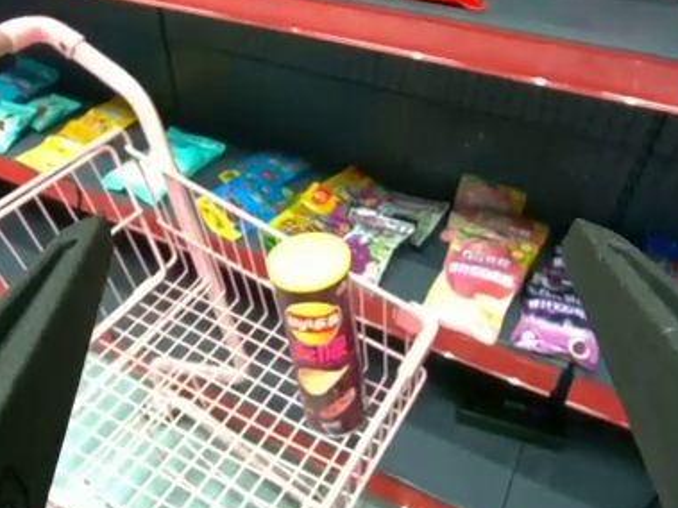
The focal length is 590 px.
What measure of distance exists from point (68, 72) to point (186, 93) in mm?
321

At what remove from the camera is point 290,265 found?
1.549 feet

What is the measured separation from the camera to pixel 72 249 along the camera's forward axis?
10.6 centimetres

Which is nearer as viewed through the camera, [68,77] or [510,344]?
[510,344]

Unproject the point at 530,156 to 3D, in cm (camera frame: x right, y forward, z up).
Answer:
(29.5, 92.8, 15.0)

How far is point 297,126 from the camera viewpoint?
1071mm

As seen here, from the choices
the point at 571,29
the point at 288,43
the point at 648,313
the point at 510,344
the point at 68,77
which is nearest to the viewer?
the point at 648,313

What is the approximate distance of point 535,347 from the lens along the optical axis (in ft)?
2.526

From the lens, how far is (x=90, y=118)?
3.783 ft

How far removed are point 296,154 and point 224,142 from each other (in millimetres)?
150

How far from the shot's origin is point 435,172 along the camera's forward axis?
1.011 metres

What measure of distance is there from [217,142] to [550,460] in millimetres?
840

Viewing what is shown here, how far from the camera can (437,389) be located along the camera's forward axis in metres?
1.163

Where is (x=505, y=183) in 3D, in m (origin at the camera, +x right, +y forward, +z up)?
(0.269, 0.971, 0.114)

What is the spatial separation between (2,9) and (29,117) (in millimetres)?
280

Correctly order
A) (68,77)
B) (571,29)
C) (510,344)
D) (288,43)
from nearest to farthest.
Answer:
(571,29) < (510,344) < (288,43) < (68,77)

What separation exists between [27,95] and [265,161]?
0.580m

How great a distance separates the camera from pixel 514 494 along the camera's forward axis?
1.042 meters

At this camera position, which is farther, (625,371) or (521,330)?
(521,330)

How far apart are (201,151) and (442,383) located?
2.122 feet

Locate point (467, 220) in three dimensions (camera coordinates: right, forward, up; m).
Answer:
(0.206, 0.955, 0.053)

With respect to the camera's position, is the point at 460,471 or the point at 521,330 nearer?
the point at 521,330

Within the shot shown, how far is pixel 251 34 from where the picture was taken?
3.290ft
